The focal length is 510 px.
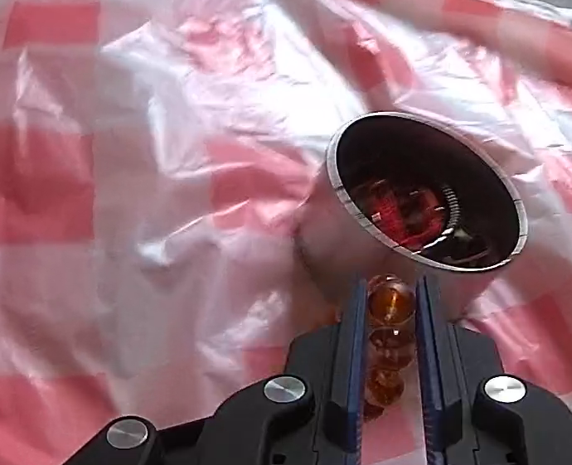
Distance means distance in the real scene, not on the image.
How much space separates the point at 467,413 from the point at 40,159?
20.2 centimetres

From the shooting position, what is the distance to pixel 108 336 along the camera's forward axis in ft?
0.611

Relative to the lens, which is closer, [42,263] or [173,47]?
[42,263]

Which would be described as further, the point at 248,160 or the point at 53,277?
the point at 248,160

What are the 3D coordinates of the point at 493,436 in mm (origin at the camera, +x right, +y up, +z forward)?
(31, -34, 72)

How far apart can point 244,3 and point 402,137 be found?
6.61 inches

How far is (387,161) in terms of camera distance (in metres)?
0.248

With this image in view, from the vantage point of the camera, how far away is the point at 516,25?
0.400 meters

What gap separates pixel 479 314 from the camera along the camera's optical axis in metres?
0.239

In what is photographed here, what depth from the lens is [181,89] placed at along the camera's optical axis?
0.260 metres

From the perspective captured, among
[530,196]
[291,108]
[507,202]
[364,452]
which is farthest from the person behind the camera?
[291,108]

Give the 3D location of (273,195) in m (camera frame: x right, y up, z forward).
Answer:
(-0.006, 0.018, 0.246)

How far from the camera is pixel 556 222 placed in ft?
0.830

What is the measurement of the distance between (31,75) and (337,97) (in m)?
0.184

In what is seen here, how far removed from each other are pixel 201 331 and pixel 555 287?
17.8cm

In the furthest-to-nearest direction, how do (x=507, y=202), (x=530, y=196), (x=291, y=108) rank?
(x=291, y=108) > (x=530, y=196) > (x=507, y=202)

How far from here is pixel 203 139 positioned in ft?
0.814

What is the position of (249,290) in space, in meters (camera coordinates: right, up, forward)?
(-0.016, -0.024, 0.210)

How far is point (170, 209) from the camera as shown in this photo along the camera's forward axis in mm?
219

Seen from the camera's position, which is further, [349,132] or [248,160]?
[248,160]

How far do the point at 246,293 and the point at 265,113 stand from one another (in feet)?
0.373

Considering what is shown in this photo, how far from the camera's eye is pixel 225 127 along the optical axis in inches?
10.20
